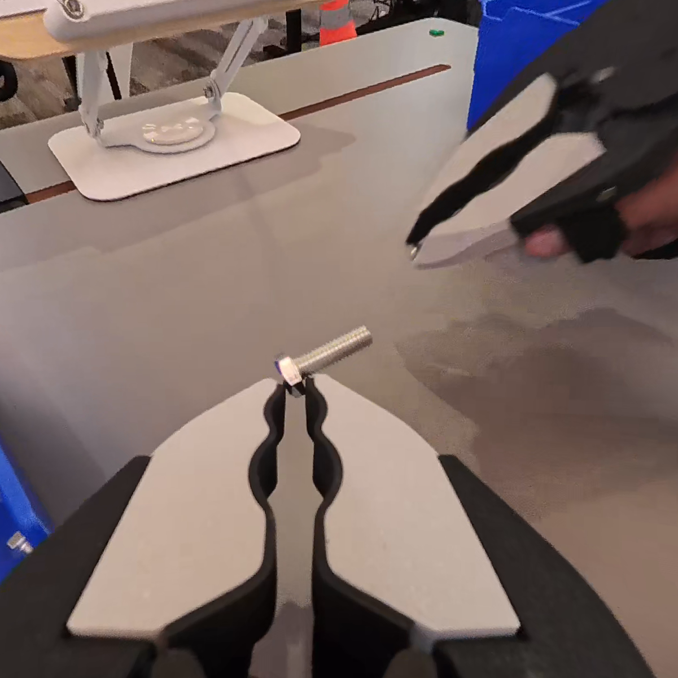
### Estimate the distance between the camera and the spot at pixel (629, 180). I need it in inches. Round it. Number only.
8

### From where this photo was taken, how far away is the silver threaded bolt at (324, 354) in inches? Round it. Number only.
6

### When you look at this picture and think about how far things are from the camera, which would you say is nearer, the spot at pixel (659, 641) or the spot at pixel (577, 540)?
spot at pixel (659, 641)

